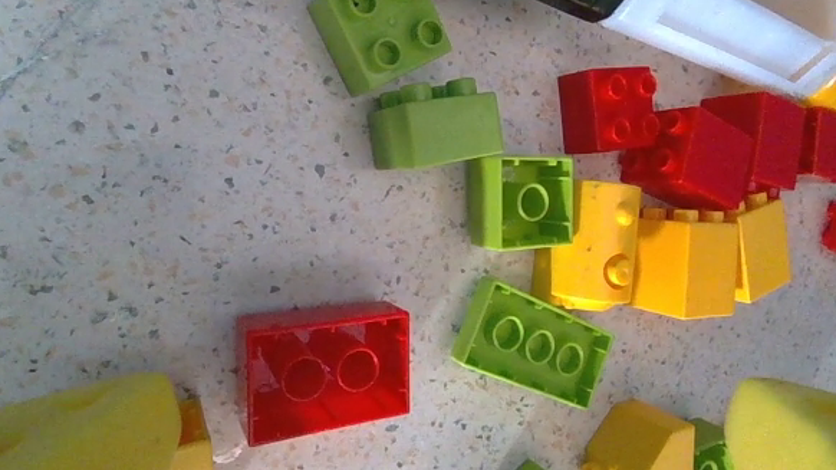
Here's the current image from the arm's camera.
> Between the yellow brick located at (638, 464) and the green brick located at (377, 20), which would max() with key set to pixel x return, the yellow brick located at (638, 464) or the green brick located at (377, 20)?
The yellow brick.
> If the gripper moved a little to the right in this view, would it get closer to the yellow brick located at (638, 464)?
Yes.
